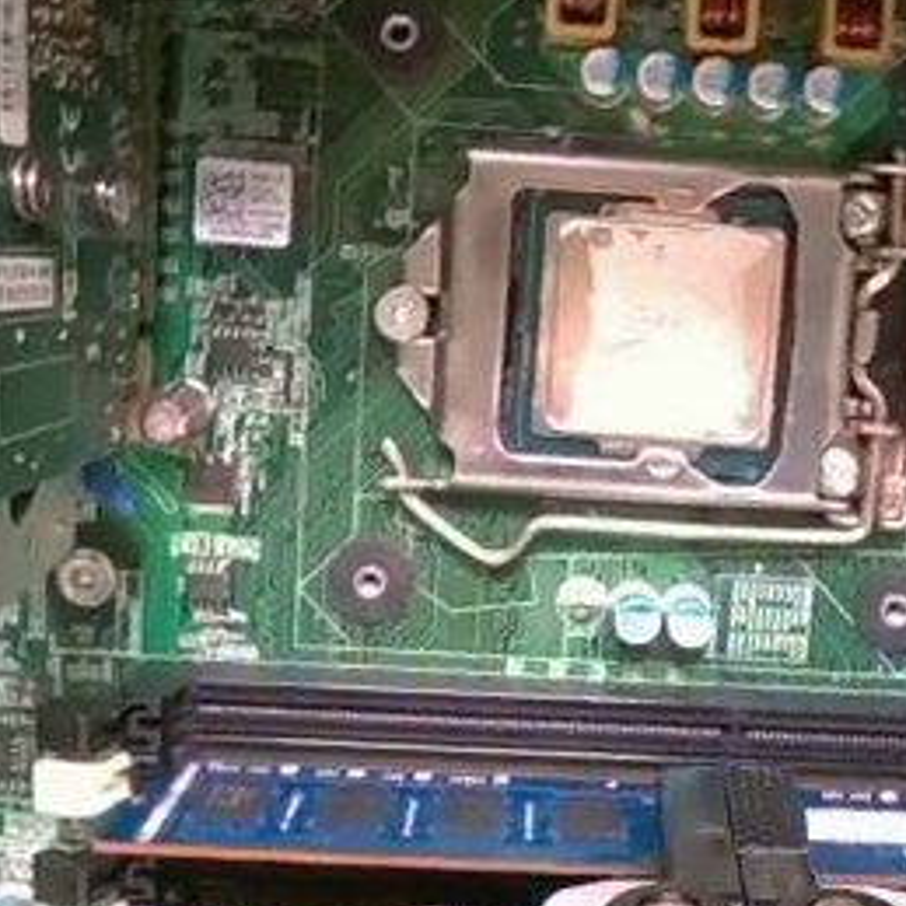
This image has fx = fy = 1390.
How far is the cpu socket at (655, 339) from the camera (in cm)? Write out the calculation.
True span ≈ 5.2 cm
Edges: (647, 535), (663, 161)
Span in the image = sqrt((663 - 647)^2 + (535 - 161)^2) = 374 px
Distance from the camera = focal length * true span / span in the image = 1390 * 5.2 / 374 = 19.3 cm
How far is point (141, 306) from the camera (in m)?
0.180
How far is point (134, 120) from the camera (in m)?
0.173
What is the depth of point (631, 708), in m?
0.194
